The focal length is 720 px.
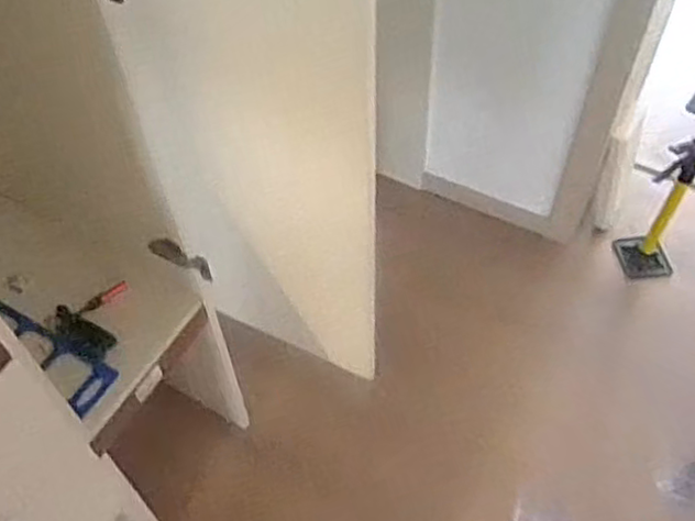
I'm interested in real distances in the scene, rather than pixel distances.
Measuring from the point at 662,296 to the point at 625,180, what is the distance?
1.000 feet

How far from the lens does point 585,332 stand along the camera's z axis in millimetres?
1835

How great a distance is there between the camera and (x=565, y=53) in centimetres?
159.0

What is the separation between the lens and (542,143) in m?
1.76

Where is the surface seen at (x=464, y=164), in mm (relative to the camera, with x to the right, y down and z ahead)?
(301, -250, 1893)

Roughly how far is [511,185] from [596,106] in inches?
12.25

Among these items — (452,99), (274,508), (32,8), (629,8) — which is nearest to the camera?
(32,8)

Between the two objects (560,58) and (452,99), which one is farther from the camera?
(452,99)

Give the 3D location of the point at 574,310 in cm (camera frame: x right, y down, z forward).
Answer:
(56.2, 12.4, 183.6)

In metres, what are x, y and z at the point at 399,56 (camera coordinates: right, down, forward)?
(0.127, -0.504, 1.790)

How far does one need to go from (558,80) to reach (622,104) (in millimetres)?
148

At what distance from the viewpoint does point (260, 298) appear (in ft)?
3.50

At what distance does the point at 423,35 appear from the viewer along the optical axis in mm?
1734

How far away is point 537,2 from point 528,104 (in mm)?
247

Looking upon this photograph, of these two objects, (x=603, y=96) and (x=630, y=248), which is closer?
(x=603, y=96)

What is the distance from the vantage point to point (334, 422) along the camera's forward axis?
168.3 centimetres

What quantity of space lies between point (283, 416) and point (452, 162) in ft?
2.58

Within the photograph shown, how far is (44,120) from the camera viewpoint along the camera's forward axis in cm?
126.1

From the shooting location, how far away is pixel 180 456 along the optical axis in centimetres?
154.6

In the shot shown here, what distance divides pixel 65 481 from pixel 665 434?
1.42 m

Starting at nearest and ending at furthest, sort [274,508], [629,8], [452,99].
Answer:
[629,8], [274,508], [452,99]

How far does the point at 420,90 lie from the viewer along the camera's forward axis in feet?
5.99
